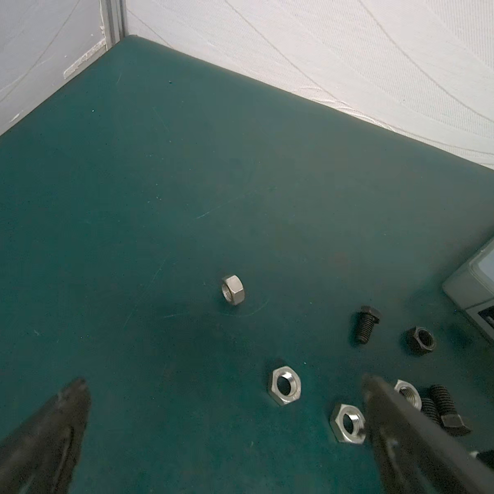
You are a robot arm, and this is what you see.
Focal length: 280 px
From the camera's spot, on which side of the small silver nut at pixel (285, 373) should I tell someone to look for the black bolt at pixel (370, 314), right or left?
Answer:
right
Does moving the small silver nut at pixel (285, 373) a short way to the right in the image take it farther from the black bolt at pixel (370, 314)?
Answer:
no
